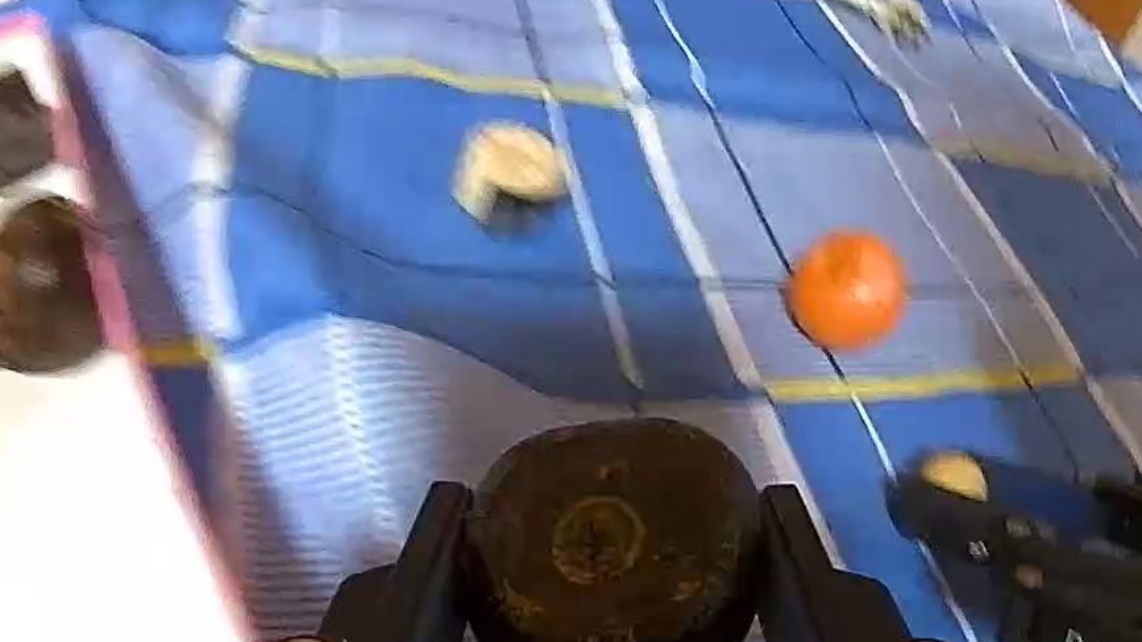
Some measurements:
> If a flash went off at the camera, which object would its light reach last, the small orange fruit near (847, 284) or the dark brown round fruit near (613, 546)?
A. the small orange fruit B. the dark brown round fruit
A
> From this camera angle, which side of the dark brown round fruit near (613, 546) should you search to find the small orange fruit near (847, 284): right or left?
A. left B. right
B
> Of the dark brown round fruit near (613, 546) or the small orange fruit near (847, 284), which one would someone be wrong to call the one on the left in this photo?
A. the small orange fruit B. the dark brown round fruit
A
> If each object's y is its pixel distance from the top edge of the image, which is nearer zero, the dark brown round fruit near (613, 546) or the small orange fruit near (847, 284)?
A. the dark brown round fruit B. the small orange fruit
B
